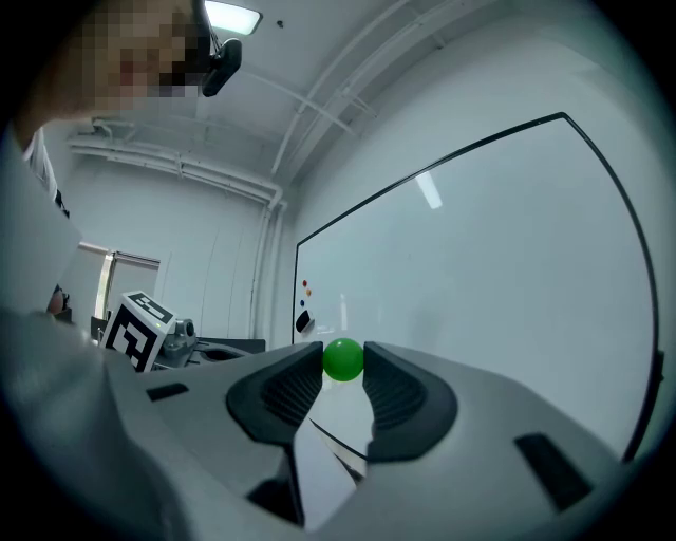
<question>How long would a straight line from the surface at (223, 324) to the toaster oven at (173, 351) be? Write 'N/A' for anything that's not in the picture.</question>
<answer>N/A</answer>
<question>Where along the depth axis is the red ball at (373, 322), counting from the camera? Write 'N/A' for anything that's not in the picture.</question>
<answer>N/A</answer>
